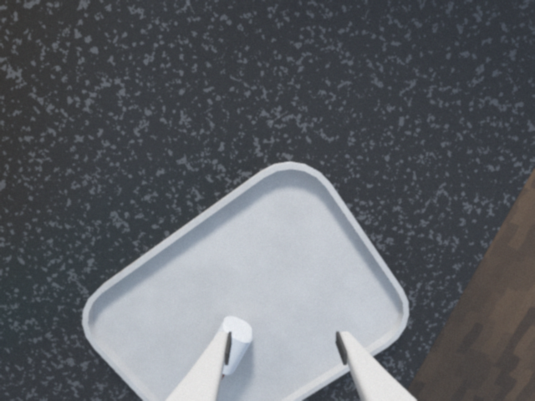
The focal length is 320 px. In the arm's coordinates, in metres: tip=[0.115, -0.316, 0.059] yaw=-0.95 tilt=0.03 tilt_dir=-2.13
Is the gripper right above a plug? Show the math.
Plug: at (239, 341)
Going straight down, the gripper lands at: (274, 254)
Offset right in the image ~ -0.027 m
Offset up in the image ~ -0.060 m
Image right, in the arm's axes = (cos(yaw), sin(yaw)) = (cos(-0.95), sin(-0.95)) = (0.582, -0.813)
Image up, in the arm's axes = (-sin(yaw), cos(yaw)) = (0.813, 0.582)
Move = offset right * image right + offset up * image up = -0.027 * (0.582, -0.813) + (-0.060) * (0.813, 0.582) = (-0.064, -0.013) m
Goal = tip + move = (0.115, -0.316) + (-0.064, -0.013) = (0.051, -0.329) m
Length of the move = sqrt((-0.064)**2 + (-0.013)**2) = 0.065 m
Lined up (within 0.02 m)? 0.065 >= 0.02, so no
